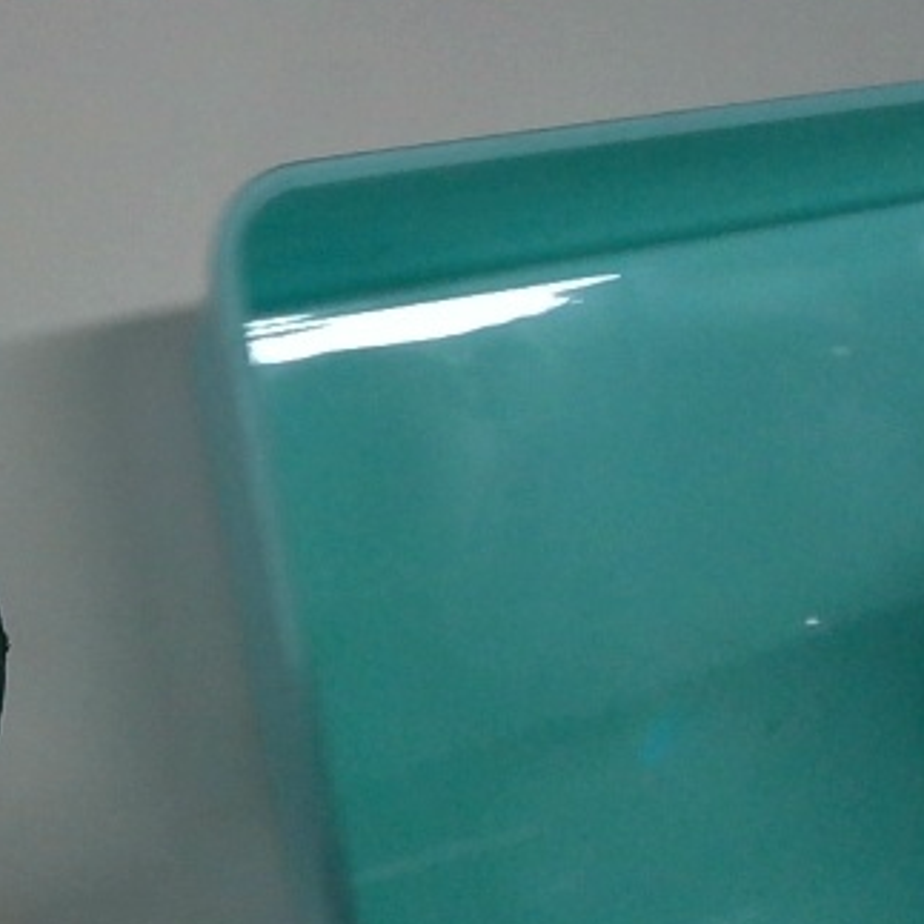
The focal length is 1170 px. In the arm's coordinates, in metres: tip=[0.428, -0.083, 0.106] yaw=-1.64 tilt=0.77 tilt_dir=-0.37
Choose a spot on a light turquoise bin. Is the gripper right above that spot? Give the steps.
Light turquoise bin: pixel (627, 430)
Going straight down, the gripper lands at: (221, 604)
Error right in the picture ≈ 0.103 m
Error up in the picture ≈ 0.040 m
Picture right, in the arm's axes = (cos(yaw), sin(yaw)) = (cos(-1.64), sin(-1.64)) = (-0.069, -0.998)
Picture up, in the arm's axes = (-sin(yaw), cos(yaw)) = (0.998, -0.069)
Move = error right * picture right + error up * picture up = 0.103 * (-0.069, -0.998) + 0.040 * (0.998, -0.069) = (0.033, -0.106) m
New position = tip + move = (0.428, -0.083) + (0.033, -0.106) = (0.461, -0.189) m
Distance to move = sqrt(0.033^2 + (-0.106)^2) = 0.111 m
Lined up (within 0.02 m)? 0.111 >= 0.02, so no
